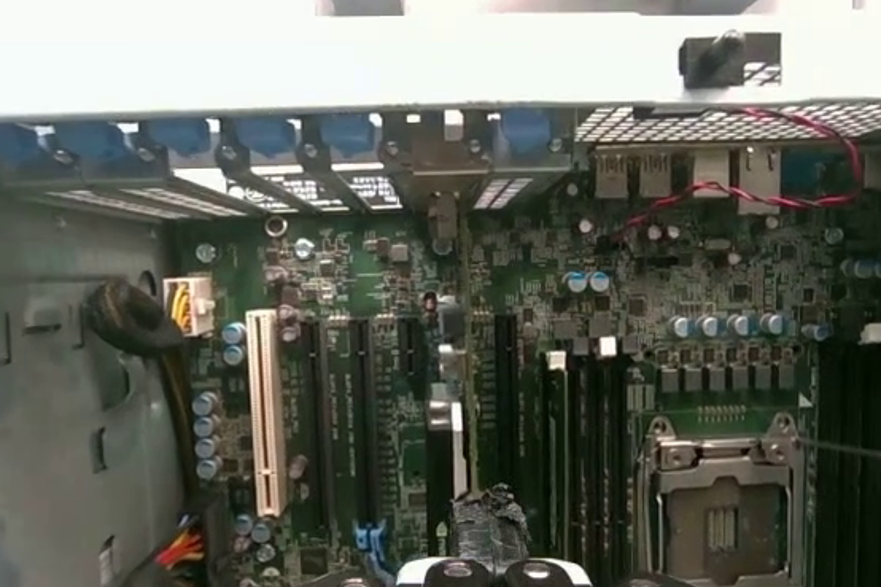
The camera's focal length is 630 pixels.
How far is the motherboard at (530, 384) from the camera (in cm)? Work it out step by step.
Real size ≈ 27.5 cm
Opposite edges: (192, 380), (819, 389)
Size in the image = √((819 - 192)² + (389 - 380)²) = 627 px
Depth = focal length · real size / size in the image = 630 · 27.5 / 627 = 27.6 cm
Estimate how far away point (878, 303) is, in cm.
27.3
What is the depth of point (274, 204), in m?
0.239
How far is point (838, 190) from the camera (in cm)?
26.8
